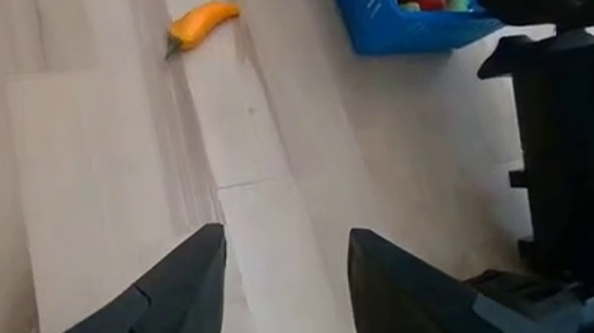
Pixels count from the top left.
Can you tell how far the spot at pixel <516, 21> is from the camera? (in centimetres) Roughly 27.1cm
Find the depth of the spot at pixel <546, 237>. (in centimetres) Roughly 27.9cm
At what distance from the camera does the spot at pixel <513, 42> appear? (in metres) Roughly 0.287m
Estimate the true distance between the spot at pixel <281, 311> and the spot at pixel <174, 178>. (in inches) Roughly 3.4in
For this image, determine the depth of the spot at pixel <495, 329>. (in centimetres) Roughly 6.7cm
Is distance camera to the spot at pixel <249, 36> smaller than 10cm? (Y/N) N
